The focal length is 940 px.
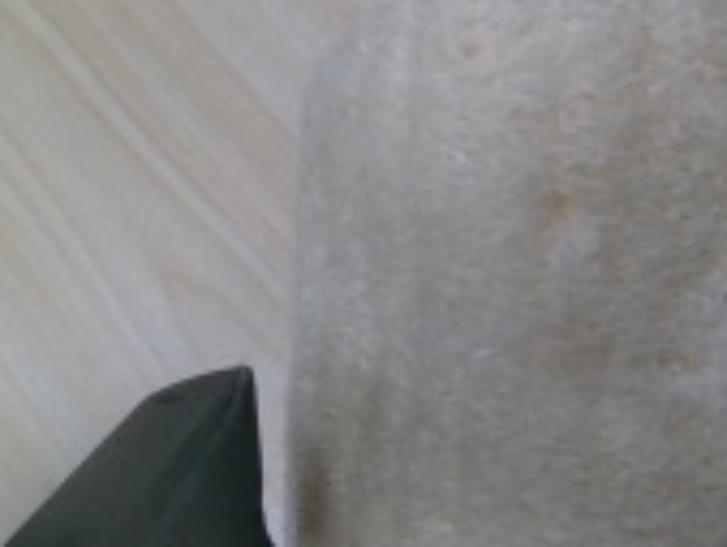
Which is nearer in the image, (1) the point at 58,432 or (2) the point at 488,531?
(2) the point at 488,531

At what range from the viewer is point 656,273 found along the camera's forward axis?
0.288ft

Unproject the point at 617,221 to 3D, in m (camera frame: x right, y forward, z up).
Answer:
(0.024, 0.087, 0.005)

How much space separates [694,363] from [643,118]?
0.079 ft

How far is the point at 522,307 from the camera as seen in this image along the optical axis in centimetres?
8.5

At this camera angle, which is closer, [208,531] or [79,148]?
[208,531]

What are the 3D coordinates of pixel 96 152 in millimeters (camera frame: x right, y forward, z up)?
(-51, 194, 23)

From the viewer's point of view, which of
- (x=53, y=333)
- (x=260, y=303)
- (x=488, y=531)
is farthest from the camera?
(x=53, y=333)

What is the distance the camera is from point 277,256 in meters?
0.173

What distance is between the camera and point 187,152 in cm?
18.4

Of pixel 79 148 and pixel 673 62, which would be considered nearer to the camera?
pixel 673 62

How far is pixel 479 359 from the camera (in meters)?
0.074

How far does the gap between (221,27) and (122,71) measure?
0.023 m

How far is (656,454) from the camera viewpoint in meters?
0.088

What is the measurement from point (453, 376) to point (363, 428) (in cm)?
1.0

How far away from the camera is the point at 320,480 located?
0.085m

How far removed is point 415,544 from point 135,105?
0.134 m

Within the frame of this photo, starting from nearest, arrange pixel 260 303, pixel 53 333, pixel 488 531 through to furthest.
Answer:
pixel 488 531
pixel 260 303
pixel 53 333

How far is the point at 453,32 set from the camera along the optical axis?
8.2 centimetres

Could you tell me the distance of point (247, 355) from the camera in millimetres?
174

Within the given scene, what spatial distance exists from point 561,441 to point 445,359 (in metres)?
0.012

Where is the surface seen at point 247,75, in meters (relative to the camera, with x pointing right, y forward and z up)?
(-0.020, 0.180, 0.036)
